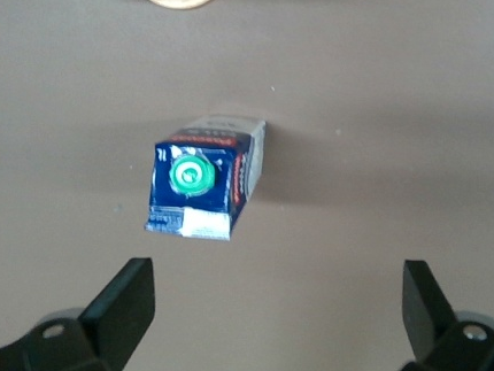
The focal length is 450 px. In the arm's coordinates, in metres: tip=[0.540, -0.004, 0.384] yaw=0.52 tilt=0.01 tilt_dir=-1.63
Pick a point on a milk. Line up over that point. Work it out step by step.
Milk: at (206, 184)
Spot straight below the gripper: (300, 138)
Offset right in the picture ≈ -0.072 m
Offset up in the picture ≈ -0.007 m
Picture right, in the arm's axes = (cos(yaw), sin(yaw)) = (cos(0.52), sin(0.52)) = (0.868, 0.497)
Picture up, in the arm's axes = (-sin(yaw), cos(yaw)) = (-0.497, 0.868)
Move = offset right × picture right + offset up × picture up = -0.072 × (0.868, 0.497) + (-0.007) × (-0.497, 0.868) = (-0.059, -0.042) m
New position = tip + move = (0.540, -0.004) + (-0.059, -0.042) = (0.481, -0.046) m
Distance to move = √((-0.059)² + (-0.042)²) = 0.072 m
Lined up to begin with (within 0.02 m)? 0.072 ≥ 0.02, so no
